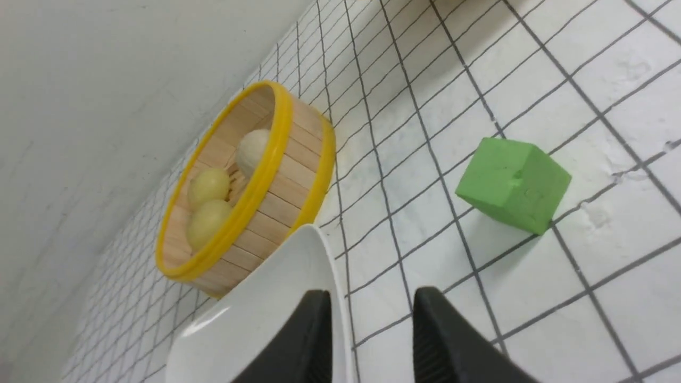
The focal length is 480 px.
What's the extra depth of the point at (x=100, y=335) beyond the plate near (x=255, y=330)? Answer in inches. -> That's about 17 in.
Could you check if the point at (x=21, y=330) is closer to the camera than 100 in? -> yes
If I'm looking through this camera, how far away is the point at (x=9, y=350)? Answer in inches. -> 51 in, roughly.
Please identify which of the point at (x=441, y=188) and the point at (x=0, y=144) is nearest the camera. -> Should be the point at (x=441, y=188).
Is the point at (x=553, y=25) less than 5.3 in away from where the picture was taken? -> no
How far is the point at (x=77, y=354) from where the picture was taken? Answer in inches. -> 35 in or so.
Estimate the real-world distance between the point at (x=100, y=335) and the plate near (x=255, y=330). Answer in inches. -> I'd say 22 in.
